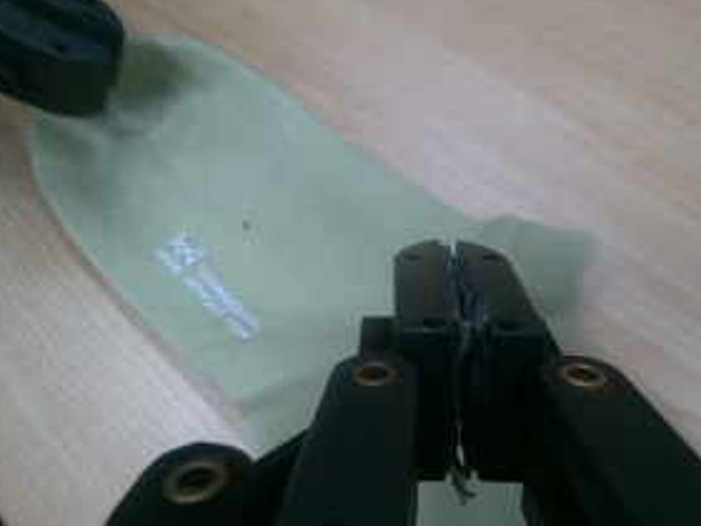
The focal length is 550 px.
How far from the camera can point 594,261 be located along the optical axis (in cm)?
14.1

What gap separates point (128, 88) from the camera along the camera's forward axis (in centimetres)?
19.2

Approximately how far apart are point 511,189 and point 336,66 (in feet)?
0.25

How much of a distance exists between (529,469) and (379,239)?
0.291ft

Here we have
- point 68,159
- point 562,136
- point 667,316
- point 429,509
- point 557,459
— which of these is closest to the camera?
point 557,459

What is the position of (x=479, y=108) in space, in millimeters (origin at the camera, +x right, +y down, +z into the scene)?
(41, -48, 168)

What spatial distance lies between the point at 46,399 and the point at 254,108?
0.10 m

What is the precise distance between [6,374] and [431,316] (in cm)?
13.6

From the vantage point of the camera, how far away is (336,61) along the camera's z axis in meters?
0.19

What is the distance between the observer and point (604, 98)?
0.530 ft

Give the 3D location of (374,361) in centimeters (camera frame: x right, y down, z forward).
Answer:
(0.3, 1.3, 7.4)

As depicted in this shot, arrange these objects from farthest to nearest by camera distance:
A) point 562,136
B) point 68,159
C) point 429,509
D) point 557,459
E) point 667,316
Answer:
point 68,159 → point 562,136 → point 667,316 → point 429,509 → point 557,459

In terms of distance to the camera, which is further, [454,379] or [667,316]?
[667,316]

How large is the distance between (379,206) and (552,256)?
50mm

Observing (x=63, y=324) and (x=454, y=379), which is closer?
(x=454, y=379)

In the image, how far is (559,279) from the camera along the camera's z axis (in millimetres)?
136

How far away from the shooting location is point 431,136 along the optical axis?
16.7cm

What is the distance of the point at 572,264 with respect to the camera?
0.460 feet

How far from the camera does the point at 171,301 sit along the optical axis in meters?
0.16

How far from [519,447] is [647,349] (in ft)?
0.24

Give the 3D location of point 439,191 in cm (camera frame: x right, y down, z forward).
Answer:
(2.6, -2.1, 15.8)

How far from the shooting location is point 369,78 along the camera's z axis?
0.592ft

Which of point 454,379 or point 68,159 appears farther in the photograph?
point 68,159
